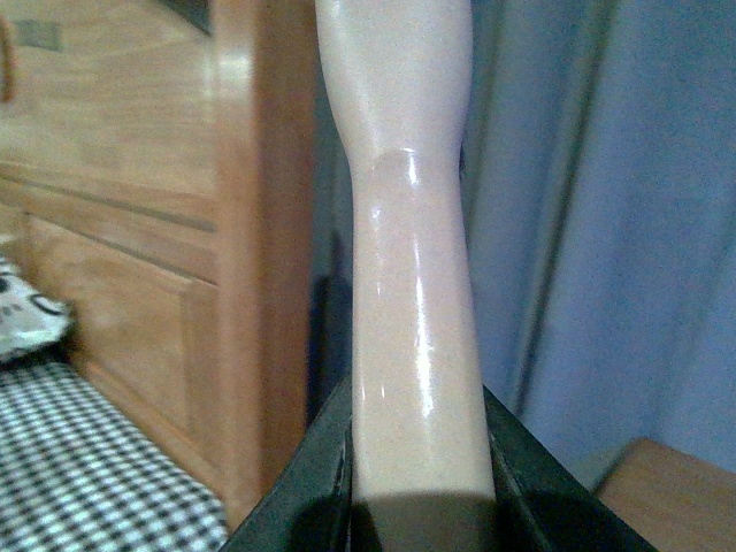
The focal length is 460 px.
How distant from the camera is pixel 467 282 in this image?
0.09 metres

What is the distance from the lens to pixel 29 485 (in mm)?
501

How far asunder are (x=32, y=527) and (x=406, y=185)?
1.832ft

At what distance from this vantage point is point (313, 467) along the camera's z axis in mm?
68

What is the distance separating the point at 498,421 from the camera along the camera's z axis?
7.9 centimetres

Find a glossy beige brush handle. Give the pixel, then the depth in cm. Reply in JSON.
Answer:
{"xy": [408, 289], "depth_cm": 8.3}

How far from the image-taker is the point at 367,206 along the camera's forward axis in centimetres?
9.4

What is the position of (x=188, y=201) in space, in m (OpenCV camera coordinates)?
(-0.179, -0.079, 0.454)

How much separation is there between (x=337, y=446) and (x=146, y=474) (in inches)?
22.00

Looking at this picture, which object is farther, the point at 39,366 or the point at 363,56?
the point at 39,366

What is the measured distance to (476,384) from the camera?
0.08m

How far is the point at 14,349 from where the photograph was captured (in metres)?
0.64

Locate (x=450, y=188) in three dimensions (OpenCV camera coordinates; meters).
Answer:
(0.017, -0.020, 0.096)

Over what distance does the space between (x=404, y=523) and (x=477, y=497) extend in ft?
0.04

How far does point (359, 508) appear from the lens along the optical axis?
0.239 ft

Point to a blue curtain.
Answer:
(610, 230)

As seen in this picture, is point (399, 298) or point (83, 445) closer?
point (399, 298)

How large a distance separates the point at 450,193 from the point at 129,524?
518 millimetres

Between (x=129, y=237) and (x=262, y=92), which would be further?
(x=129, y=237)
